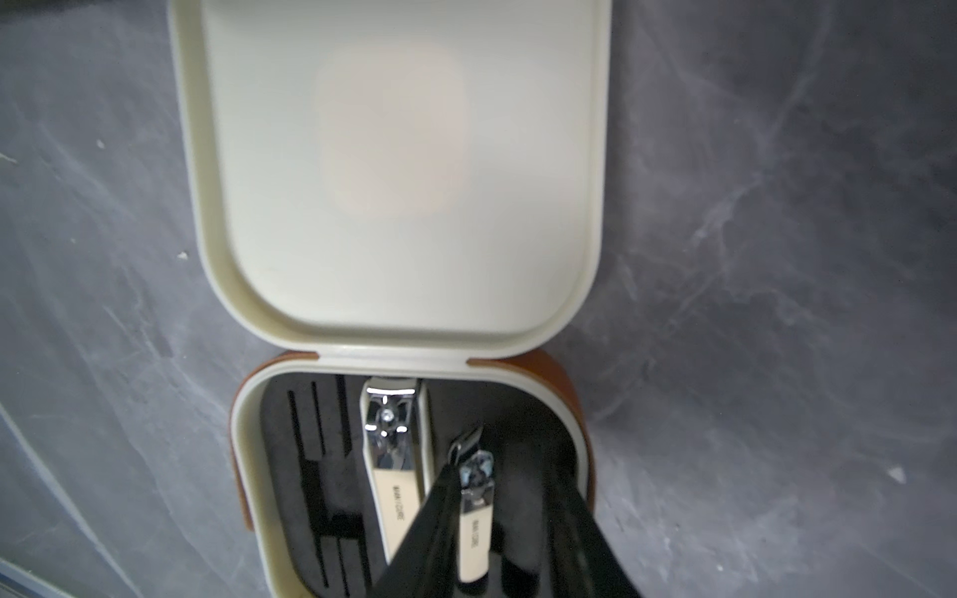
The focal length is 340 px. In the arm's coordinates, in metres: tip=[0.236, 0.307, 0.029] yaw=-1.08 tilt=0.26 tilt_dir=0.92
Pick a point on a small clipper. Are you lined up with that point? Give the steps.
Small clipper: at (473, 462)
Going straight down, the gripper lands at: (488, 477)
Offset right in the image: about -0.004 m
Offset up in the image: about 0.005 m
Image right, in the arm's axes = (cos(yaw), sin(yaw)) = (cos(-1.08), sin(-1.08)) = (0.471, -0.882)
Image up, in the arm's axes = (-sin(yaw), cos(yaw)) = (0.882, 0.471)
Move = offset right * image right + offset up * image up = -0.004 * (0.471, -0.882) + 0.005 * (0.882, 0.471) = (0.003, 0.006) m
New position = tip + move = (0.236, 0.307) + (0.003, 0.006) = (0.239, 0.313) m
Length of the move = sqrt(0.003^2 + 0.006^2) = 0.007 m
Lined up (within 0.02 m)? 0.007 < 0.02, so yes
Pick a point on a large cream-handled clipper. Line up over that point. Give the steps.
Large cream-handled clipper: at (397, 447)
Going straight down, the gripper lands at: (488, 477)
Offset right in the image: about -0.026 m
Offset up in the image: about 0.008 m
Image right, in the arm's axes = (cos(yaw), sin(yaw)) = (cos(-1.08), sin(-1.08)) = (0.471, -0.882)
Image up, in the arm's axes = (-sin(yaw), cos(yaw)) = (0.882, 0.471)
Move = offset right * image right + offset up * image up = -0.026 * (0.471, -0.882) + 0.008 * (0.882, 0.471) = (-0.005, 0.027) m
New position = tip + move = (0.236, 0.307) + (-0.005, 0.027) = (0.231, 0.334) m
Length of the move = sqrt((-0.005)^2 + 0.027^2) = 0.027 m
Lined up already (within 0.02 m)? 0.027 >= 0.02, so no
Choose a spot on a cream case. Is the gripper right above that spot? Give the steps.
Cream case: at (394, 131)
Going straight down, the gripper lands at: (488, 477)
Offset right in the image: about -0.027 m
Offset up in the image: about 0.089 m
Image right, in the arm's axes = (cos(yaw), sin(yaw)) = (cos(-1.08), sin(-1.08)) = (0.471, -0.882)
Image up, in the arm's axes = (-sin(yaw), cos(yaw)) = (0.882, 0.471)
Move = offset right * image right + offset up * image up = -0.027 * (0.471, -0.882) + 0.089 * (0.882, 0.471) = (0.066, 0.066) m
New position = tip + move = (0.236, 0.307) + (0.066, 0.066) = (0.302, 0.373) m
Length of the move = sqrt(0.066^2 + 0.066^2) = 0.093 m
Lined up (within 0.02 m)? 0.093 >= 0.02, so no
